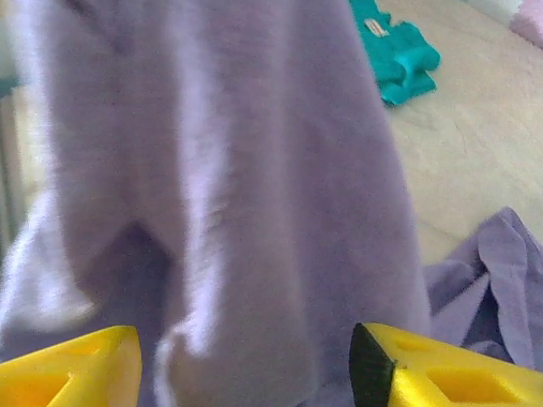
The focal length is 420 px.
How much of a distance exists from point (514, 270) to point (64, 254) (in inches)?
14.93

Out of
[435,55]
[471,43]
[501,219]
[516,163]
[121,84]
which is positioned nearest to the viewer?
[121,84]

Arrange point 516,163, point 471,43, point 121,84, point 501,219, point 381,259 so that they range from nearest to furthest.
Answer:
point 121,84
point 381,259
point 501,219
point 516,163
point 471,43

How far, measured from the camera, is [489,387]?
7.1 centimetres

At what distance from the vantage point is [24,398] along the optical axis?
7.0cm

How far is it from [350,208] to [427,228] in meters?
0.361

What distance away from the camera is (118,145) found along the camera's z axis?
69 mm

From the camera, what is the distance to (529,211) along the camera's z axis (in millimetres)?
438

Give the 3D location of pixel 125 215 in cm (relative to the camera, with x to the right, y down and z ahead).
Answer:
(-2.7, 0.2, 7.6)

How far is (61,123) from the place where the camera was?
2.52 inches

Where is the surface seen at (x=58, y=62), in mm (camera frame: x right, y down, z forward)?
(-32, -21, 60)

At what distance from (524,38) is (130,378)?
72.0cm

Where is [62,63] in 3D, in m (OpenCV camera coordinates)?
(-0.032, -0.021, 0.061)

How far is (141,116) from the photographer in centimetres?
6.8

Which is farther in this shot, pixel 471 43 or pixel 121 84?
pixel 471 43

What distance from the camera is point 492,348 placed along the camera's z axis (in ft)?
1.036

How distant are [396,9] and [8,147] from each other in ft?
1.983

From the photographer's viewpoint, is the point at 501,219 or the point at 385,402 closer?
the point at 385,402

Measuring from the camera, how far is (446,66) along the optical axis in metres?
0.582

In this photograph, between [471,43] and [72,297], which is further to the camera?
[471,43]

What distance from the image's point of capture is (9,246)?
40.4 centimetres

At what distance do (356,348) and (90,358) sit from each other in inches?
2.11

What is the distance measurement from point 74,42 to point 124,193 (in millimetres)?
26
